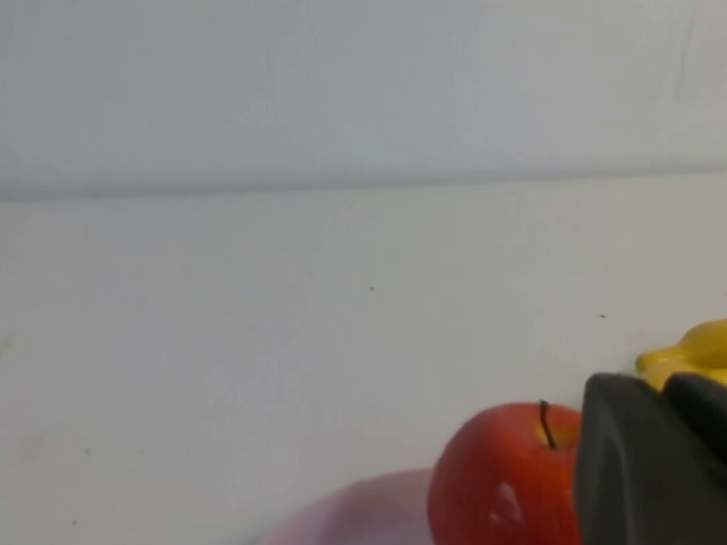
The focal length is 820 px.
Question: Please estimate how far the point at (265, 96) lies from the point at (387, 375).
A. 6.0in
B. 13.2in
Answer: B.

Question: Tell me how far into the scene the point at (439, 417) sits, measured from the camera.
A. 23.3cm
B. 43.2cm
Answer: B.

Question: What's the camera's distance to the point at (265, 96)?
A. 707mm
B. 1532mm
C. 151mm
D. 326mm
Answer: A.

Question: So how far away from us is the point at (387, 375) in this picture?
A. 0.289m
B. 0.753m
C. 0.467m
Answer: C.

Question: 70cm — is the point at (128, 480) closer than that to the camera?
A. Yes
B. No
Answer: A.

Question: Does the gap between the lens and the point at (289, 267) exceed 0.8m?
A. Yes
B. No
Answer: B.

